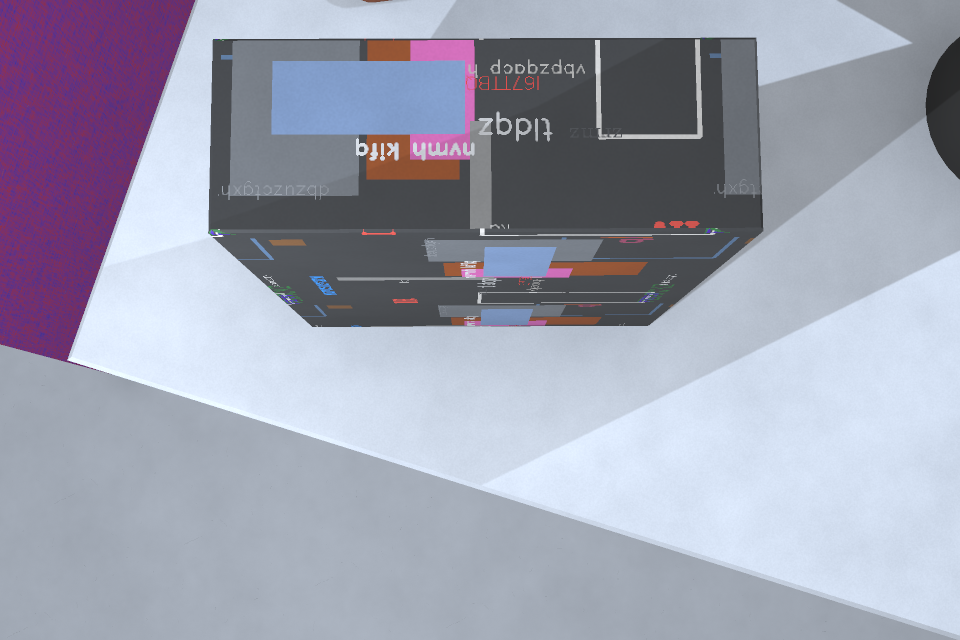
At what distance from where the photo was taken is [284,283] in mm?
407

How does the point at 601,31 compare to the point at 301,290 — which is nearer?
the point at 301,290

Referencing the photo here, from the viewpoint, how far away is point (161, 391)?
139.0cm

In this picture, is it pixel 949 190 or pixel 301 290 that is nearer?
pixel 301 290

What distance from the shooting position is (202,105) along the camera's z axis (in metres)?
0.544

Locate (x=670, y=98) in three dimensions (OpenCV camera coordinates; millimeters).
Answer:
(52, -60, 326)

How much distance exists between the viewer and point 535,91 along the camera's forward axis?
0.326 metres

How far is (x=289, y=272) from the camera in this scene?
15.15 inches

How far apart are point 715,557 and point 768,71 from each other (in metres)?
0.220

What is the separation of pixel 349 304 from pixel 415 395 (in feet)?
0.269

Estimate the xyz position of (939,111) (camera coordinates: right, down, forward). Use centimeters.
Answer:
(20.3, -9.2, 53.0)

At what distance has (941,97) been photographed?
1.730 feet

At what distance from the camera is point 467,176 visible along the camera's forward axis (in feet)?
1.058

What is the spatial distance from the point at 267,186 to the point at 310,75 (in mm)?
33

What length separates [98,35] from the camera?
995 millimetres

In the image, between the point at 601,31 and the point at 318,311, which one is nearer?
the point at 318,311

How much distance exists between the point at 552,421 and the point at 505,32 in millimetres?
178
